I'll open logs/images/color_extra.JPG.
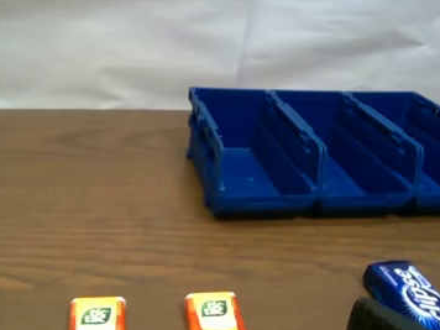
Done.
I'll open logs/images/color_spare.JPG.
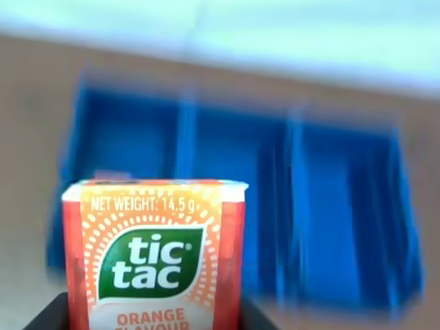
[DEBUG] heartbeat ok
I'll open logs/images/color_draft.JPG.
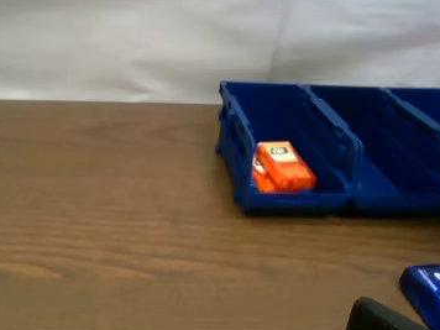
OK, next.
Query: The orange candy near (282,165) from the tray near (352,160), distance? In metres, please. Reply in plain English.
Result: Measured point to point, the orange candy near (282,165) and the tray near (352,160) are 0.061 metres apart.
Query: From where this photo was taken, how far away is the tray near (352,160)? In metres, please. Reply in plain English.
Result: The image puts the tray near (352,160) at a depth of 0.387 metres.
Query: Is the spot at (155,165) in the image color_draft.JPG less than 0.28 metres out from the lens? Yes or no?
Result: no
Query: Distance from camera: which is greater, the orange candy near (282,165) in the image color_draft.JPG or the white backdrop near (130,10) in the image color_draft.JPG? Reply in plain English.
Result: Between the orange candy near (282,165) in the image color_draft.JPG and the white backdrop near (130,10) in the image color_draft.JPG, the object deeper in the scene is the white backdrop.
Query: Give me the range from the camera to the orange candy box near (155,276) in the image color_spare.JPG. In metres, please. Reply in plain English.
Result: Looking through the camera, the orange candy box near (155,276) in the image color_spare.JPG is about 0.072 metres away.
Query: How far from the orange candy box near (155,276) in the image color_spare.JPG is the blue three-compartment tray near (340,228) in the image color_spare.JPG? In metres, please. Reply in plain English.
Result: The distance of the blue three-compartment tray near (340,228) in the image color_spare.JPG from the orange candy box near (155,276) in the image color_spare.JPG is about 0.384 metres.
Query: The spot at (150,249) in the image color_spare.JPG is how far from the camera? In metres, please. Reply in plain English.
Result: The camera sees the spot at (150,249) in the image color_spare.JPG at a depth of 0.072 metres.
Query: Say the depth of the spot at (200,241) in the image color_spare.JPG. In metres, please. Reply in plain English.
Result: The spot at (200,241) in the image color_spare.JPG is at a depth of 0.074 metres.
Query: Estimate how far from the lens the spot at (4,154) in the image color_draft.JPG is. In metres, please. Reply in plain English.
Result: Along the camera's viewing axis, the spot at (4,154) in the image color_draft.JPG is 0.436 metres out.
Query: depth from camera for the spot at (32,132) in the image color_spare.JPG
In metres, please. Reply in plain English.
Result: The spot at (32,132) in the image color_spare.JPG has a depth from the camera of 0.394 metres.
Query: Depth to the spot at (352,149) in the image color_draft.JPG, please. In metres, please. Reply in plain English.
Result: The distance between the lens and the spot at (352,149) in the image color_draft.JPG is 0.387 metres.
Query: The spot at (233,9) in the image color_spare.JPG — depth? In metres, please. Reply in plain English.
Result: The z-distance from the camera to the spot at (233,9) in the image color_spare.JPG is 0.419 metres.
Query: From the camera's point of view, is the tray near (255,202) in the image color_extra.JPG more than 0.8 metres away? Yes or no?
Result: no
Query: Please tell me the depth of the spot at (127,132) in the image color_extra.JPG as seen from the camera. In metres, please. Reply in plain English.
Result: Measured from the camera, the spot at (127,132) in the image color_extra.JPG is 0.541 metres away.
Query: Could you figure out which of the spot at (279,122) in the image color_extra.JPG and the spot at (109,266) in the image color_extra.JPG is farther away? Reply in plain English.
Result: Ranking the spot at (279,122) in the image color_extra.JPG and the spot at (109,266) in the image color_extra.JPG by depth, the farther comes out as the spot at (279,122) in the image color_extra.JPG.
